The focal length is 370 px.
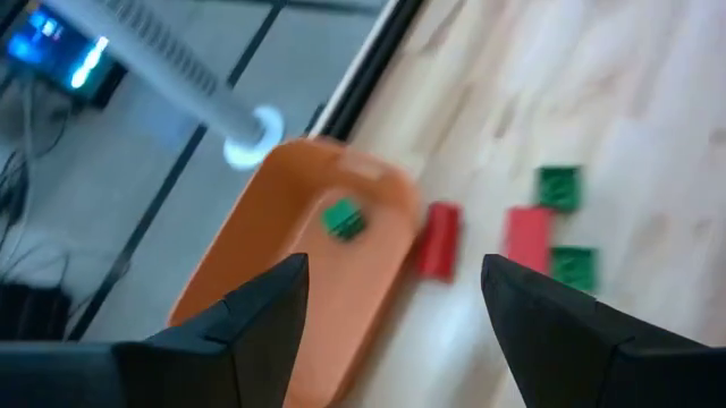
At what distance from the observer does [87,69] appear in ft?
7.028

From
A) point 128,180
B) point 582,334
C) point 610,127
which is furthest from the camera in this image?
point 128,180

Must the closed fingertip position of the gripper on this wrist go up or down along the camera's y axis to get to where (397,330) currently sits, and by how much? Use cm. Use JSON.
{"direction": "down", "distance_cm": 8.3}

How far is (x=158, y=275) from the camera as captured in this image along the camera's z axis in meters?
1.576

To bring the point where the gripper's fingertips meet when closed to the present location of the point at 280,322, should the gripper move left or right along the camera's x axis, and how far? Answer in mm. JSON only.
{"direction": "left", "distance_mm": 28}

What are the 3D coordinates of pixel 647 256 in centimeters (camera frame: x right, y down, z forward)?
(20.6, 3.6, 26.6)

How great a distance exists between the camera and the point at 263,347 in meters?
0.070

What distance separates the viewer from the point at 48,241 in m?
1.919

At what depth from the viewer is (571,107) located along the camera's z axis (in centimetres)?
32.6

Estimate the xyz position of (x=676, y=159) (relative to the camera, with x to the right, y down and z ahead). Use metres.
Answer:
(0.242, -0.038, 0.283)

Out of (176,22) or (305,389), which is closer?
(305,389)

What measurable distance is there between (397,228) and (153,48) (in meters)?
1.135

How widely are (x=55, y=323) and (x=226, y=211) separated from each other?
2.954 ft

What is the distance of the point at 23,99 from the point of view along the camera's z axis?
2.229 meters

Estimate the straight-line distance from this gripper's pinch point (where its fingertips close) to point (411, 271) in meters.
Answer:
0.213

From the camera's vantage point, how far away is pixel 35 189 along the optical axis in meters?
2.131

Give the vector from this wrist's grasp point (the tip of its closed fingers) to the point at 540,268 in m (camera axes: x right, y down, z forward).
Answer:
(0.114, 0.024, 0.150)

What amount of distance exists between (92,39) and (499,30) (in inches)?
105.12

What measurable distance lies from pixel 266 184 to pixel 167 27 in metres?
1.121

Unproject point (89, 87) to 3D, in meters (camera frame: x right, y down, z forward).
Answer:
(-1.641, -0.709, 2.151)

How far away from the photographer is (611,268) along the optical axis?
27.1 centimetres

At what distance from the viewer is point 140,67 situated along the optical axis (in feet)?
3.706

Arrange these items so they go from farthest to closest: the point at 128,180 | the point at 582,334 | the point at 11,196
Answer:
the point at 11,196 > the point at 128,180 > the point at 582,334

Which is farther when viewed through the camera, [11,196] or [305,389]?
[11,196]

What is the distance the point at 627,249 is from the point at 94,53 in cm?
279.1

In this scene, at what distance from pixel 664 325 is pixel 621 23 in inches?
10.68

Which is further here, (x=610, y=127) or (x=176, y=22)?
(x=176, y=22)
